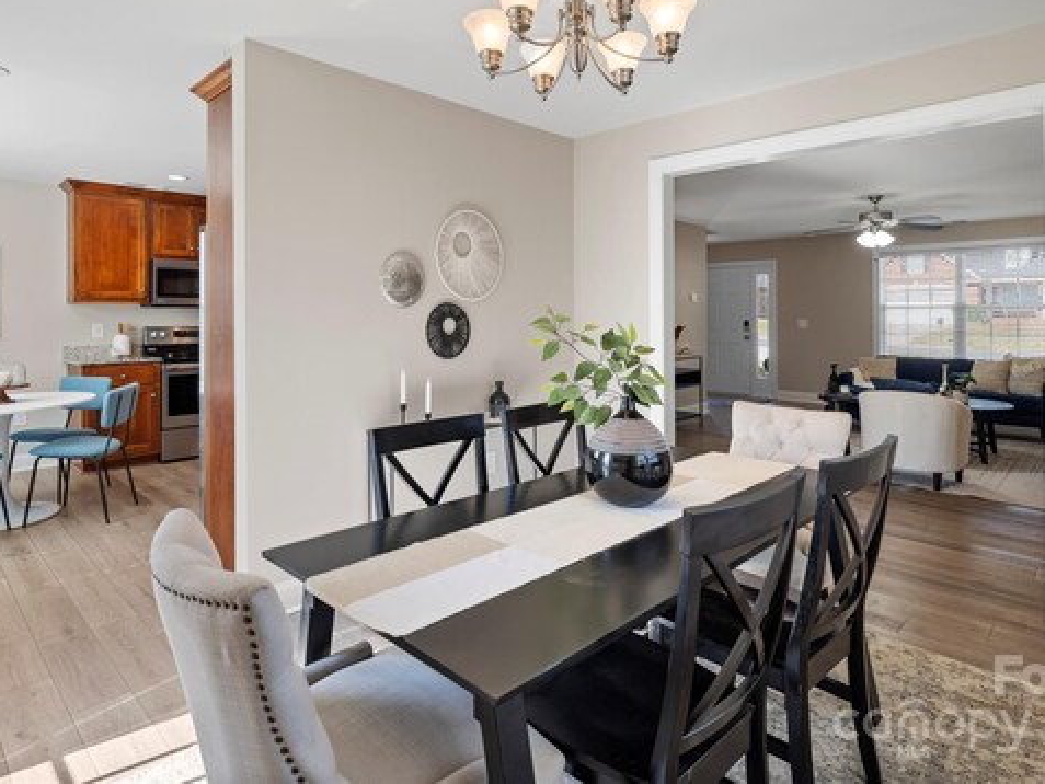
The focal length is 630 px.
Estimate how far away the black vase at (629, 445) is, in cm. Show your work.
Endpoints: (629, 395), (629, 507)
Actual span: about 34.1 cm
Span in the image = 507 - 395 = 112 px
Depth = focal length * actual span / span in the image = 630 * 34.1 / 112 = 191.8 cm
